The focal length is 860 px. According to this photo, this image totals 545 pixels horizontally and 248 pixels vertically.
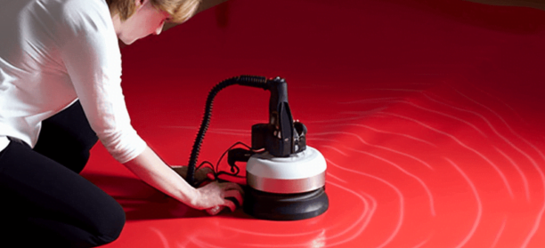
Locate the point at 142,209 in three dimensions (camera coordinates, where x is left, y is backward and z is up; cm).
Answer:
(35, -229, -23)

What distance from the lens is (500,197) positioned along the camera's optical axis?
2.35 m

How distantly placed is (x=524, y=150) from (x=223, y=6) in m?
1.92

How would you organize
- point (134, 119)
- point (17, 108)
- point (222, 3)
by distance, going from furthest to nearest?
1. point (222, 3)
2. point (134, 119)
3. point (17, 108)

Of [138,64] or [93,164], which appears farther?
[138,64]

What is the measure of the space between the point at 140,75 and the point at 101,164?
0.78 m

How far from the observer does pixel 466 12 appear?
13.4 ft

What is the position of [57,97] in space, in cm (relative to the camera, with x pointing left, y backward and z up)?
(51, -204, 6)

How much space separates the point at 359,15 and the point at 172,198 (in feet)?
6.29

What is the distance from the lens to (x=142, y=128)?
281cm

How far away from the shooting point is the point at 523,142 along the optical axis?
8.86 ft

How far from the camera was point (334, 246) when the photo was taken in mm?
2098

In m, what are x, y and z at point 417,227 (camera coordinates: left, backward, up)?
(-0.37, -2.20, -0.26)

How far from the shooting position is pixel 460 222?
2.22 m

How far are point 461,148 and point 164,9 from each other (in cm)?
117

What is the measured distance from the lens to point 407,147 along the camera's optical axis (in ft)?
8.76

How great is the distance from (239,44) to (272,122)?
157cm

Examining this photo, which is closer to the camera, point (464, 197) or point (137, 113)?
point (464, 197)

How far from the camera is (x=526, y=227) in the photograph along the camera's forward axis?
220 cm

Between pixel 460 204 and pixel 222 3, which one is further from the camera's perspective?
pixel 222 3

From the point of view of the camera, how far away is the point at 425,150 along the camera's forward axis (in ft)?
8.67

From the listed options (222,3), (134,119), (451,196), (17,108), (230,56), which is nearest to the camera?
(17,108)

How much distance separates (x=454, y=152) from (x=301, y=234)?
2.31 feet
